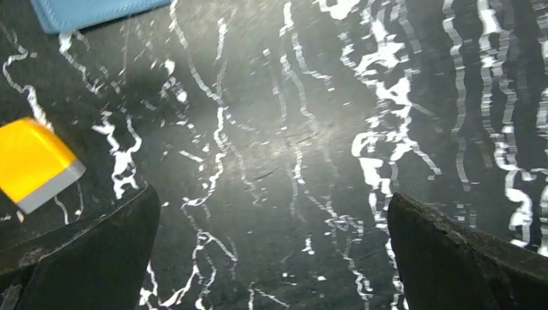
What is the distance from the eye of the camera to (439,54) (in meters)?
0.319

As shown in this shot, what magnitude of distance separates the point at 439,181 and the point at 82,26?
0.308 metres

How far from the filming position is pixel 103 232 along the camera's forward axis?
102 millimetres

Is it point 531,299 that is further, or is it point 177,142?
point 177,142

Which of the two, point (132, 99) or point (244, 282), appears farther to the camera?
point (244, 282)

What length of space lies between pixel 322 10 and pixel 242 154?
4.87 inches

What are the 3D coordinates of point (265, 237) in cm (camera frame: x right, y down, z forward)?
(-0.7, 6.8, 32.1)

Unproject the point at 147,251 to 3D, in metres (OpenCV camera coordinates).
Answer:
(-0.045, 0.034, 0.139)

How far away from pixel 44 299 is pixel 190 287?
251mm

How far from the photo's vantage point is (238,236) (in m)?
0.314

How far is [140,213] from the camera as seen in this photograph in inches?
5.11

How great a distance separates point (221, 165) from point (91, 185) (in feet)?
0.304

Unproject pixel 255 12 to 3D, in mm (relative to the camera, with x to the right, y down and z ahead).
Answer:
(-13, -102, 274)

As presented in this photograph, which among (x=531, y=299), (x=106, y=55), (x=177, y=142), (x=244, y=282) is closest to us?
(x=531, y=299)

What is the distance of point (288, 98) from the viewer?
29.6 cm

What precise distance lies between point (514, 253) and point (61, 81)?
0.876ft

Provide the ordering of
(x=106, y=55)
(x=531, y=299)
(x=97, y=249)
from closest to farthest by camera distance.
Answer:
1. (x=531, y=299)
2. (x=97, y=249)
3. (x=106, y=55)

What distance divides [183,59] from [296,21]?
0.087 m

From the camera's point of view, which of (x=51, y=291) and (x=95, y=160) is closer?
(x=51, y=291)

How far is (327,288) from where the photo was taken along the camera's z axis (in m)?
0.349

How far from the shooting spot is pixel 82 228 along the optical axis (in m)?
0.100

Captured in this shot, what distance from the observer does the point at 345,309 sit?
360mm

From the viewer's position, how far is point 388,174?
1.100ft
